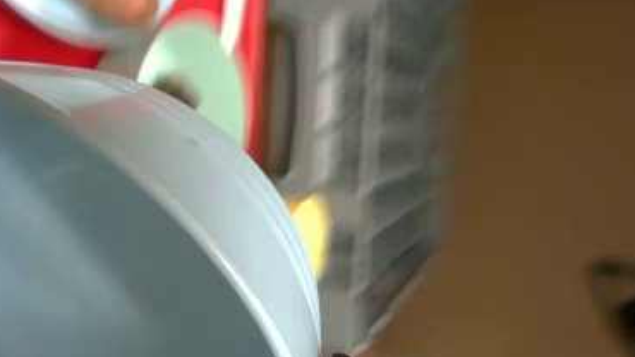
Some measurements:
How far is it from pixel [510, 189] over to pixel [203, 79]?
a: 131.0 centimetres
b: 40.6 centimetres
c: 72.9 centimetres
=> c
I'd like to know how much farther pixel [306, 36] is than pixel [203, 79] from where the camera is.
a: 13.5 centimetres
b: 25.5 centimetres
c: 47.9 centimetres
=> a
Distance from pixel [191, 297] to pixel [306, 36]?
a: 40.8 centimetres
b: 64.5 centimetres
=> a
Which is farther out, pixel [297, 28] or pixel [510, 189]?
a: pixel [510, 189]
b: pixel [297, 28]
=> a
